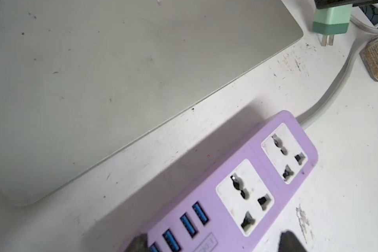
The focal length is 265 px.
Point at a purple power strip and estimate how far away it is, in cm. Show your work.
Position in the image: (243, 202)
Endpoints: (184, 191), (255, 244)
Apparent span = √((255 - 184)² + (244 - 191)²) = 89 px
Actual span ≈ 5.4 cm
Depth = focal length · actual span / apparent span = 265 · 5.4 / 89 = 16.1 cm
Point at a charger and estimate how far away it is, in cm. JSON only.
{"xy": [330, 21], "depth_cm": 29.3}
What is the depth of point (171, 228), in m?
0.143
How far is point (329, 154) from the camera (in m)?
0.268
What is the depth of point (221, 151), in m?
0.211
